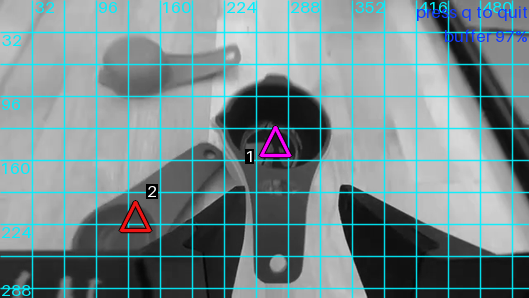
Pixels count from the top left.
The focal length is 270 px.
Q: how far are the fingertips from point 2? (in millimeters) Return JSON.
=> {"result_mm": 135}
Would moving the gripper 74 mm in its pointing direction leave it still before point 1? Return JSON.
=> {"result": true}
